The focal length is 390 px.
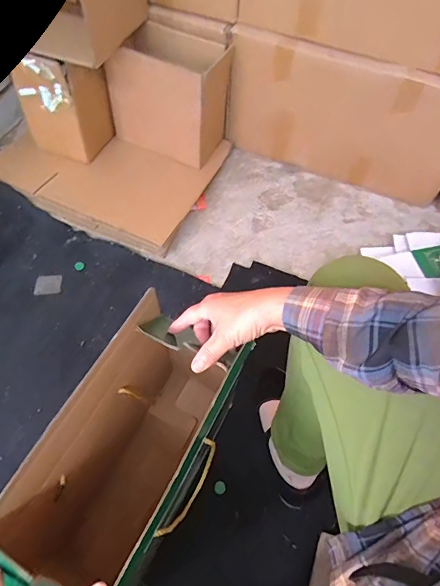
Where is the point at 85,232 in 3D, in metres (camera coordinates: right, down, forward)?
(-0.333, -0.150, 0.974)

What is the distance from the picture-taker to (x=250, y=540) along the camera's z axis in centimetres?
67.2

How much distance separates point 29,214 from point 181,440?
2.115 ft

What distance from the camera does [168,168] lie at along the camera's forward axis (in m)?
1.06

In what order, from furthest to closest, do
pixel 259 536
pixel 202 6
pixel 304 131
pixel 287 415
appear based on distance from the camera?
1. pixel 304 131
2. pixel 202 6
3. pixel 259 536
4. pixel 287 415

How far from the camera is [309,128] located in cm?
101.9

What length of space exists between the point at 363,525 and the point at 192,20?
3.309 feet

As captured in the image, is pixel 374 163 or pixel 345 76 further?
pixel 374 163

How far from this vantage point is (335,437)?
447 mm

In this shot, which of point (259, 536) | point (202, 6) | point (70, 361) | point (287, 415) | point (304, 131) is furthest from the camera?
point (304, 131)

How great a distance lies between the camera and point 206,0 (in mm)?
894

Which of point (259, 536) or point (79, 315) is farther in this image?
point (79, 315)

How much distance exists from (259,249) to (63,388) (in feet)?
1.78

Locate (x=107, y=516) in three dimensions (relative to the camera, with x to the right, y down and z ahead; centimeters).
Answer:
(-18.9, 37.3, 65.8)

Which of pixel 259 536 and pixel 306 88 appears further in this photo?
pixel 306 88

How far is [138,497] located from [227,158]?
86.3 cm

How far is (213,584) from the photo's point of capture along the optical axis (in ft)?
2.10

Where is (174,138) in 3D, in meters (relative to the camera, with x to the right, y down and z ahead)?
(-0.116, -0.391, 0.998)

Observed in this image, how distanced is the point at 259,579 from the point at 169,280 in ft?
1.96

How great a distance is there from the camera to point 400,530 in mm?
375

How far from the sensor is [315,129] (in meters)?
1.02

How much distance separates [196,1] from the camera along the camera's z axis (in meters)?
0.91

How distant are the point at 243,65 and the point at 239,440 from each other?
32.72 inches
